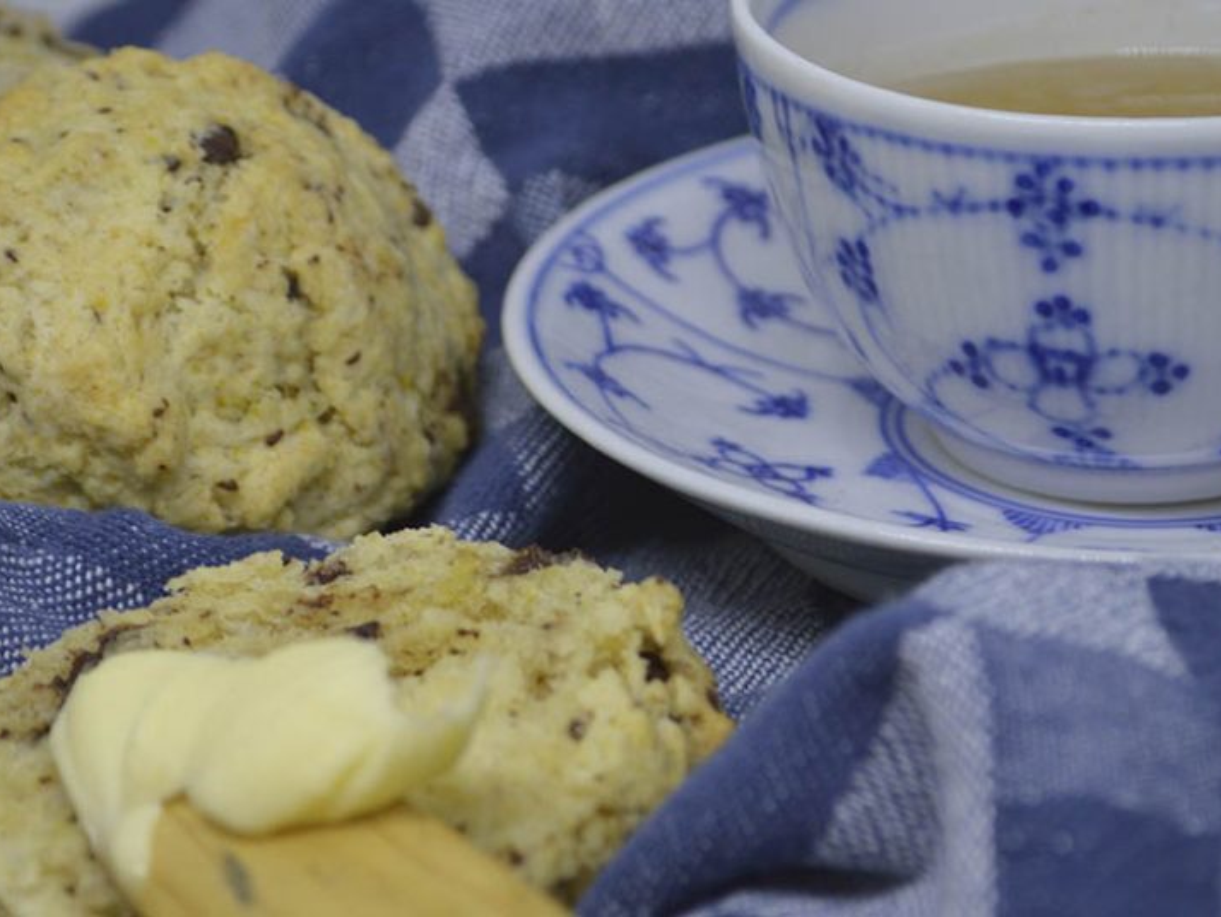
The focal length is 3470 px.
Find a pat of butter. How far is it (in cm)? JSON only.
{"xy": [240, 741], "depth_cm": 34.3}
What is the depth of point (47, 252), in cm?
44.8
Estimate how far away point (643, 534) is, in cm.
48.6
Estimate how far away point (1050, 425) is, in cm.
44.5
